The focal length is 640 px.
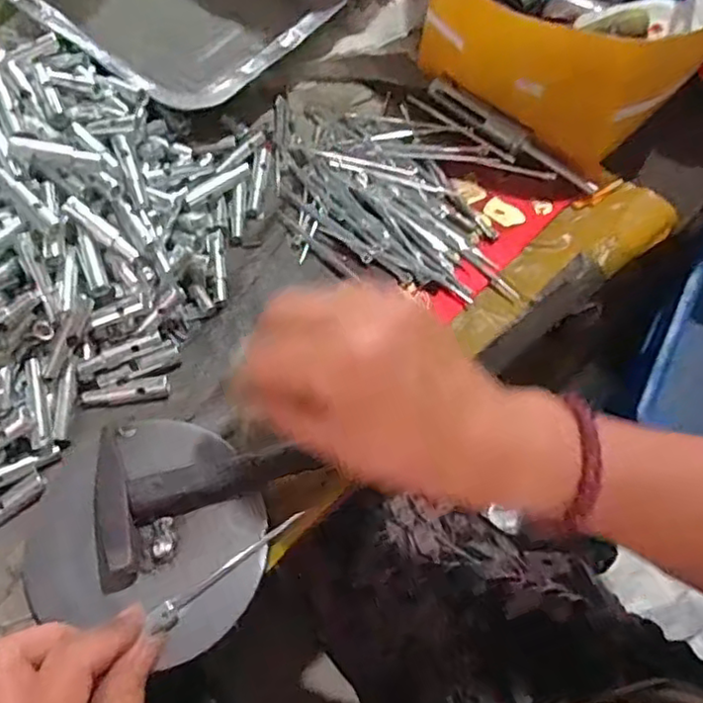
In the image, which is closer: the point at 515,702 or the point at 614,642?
the point at 515,702

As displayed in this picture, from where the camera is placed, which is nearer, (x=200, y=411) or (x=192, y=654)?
(x=192, y=654)

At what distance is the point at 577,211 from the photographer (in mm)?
444

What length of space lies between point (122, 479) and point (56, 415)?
64 millimetres

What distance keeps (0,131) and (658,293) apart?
2.606ft

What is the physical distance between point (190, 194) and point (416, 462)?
0.244m

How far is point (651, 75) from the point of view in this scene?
40.7cm

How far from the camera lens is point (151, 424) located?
0.361 meters

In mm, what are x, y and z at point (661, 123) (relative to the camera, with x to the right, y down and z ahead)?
(300, -223, 658)

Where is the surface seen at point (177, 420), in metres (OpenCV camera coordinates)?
(-0.101, 0.040, 0.365)

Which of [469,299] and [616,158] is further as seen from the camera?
[616,158]

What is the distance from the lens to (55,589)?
1.060ft

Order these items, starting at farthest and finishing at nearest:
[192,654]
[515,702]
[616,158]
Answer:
[616,158] → [515,702] → [192,654]

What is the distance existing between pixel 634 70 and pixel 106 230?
0.330 metres

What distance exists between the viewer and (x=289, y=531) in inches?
13.47

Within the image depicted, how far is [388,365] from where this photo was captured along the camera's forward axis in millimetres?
269

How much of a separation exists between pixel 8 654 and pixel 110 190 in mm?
251

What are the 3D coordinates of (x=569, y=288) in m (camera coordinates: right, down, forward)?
(0.135, -0.040, 0.418)

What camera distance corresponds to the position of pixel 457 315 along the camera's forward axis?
40.5 cm

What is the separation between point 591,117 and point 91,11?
39.3 centimetres

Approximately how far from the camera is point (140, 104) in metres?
0.410

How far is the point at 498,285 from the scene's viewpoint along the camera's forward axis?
0.415m

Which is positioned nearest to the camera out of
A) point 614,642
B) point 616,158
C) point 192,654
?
point 192,654
